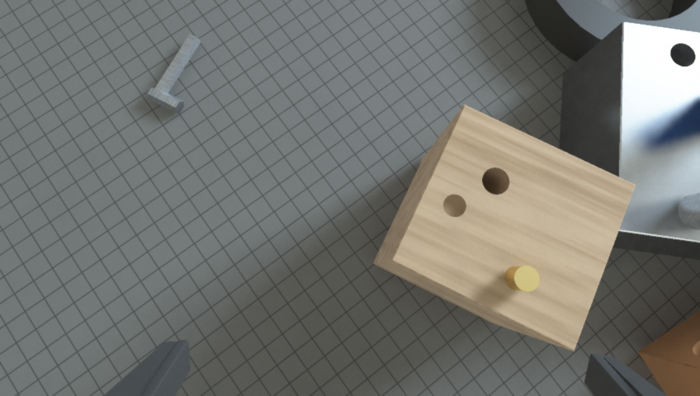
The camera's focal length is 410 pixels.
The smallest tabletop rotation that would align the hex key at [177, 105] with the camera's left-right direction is 63°.
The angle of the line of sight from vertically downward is 10°.
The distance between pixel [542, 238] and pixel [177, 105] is 7.7 inches.
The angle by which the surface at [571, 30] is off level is 90°.
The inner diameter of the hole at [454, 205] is 0.3 inches.
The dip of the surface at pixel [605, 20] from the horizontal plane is 0°.
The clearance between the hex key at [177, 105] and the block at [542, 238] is 5.3 inches.
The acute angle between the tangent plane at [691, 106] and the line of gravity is 90°.
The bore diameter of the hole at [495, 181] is 0.4 inches.
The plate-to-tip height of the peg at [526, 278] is 0.3 inches.
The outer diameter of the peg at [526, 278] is 0.3 inches.
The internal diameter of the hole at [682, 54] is 0.5 inches.
